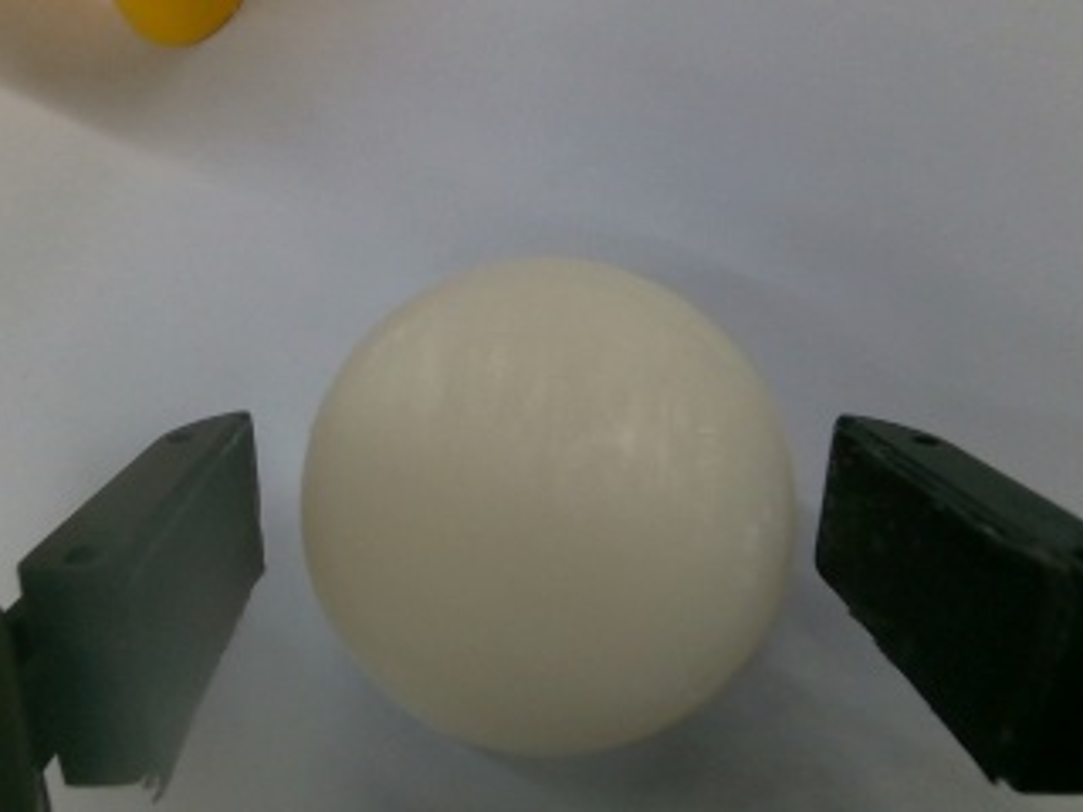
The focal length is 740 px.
### What's the actual width across the cream-white ball? Give it in centimeters. Answer in JSON.
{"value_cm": 6.5}

### For this image, determine the depth of the cream-white ball. Give it in centimeters. Answer in JSON.
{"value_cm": 9.1}

